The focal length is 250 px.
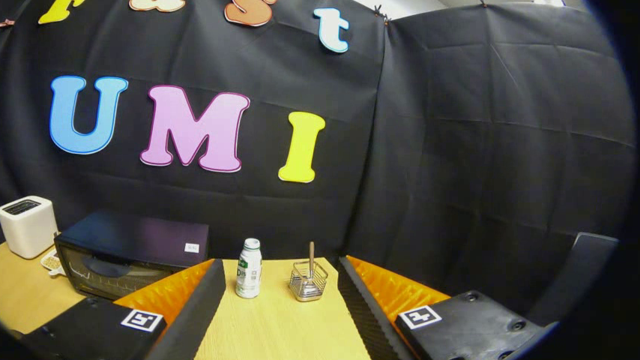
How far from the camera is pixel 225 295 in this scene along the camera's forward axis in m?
0.552

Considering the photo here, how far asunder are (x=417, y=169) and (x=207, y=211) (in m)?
0.920

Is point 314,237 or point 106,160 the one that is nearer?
point 106,160

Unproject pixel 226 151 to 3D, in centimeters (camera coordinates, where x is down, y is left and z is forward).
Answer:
(-11.4, 33.7, 84.1)

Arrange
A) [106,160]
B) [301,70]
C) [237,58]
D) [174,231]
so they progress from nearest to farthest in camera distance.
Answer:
[174,231] → [106,160] → [237,58] → [301,70]

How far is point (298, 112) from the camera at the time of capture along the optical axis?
966 millimetres

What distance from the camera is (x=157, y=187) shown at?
73.3 centimetres

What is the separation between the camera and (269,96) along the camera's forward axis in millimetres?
889

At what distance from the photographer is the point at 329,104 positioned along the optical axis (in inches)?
40.92

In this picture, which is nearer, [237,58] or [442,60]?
[237,58]

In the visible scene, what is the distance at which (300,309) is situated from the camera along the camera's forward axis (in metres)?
0.552

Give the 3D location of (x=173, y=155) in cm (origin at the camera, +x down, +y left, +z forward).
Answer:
(-9.0, 50.8, 74.5)

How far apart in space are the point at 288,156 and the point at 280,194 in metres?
0.181

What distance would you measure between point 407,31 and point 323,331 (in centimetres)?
159.7

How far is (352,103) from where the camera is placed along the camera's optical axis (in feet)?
3.636

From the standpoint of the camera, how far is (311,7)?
903mm

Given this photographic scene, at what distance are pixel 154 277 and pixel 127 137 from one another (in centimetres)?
58.7

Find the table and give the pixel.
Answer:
(278,358)
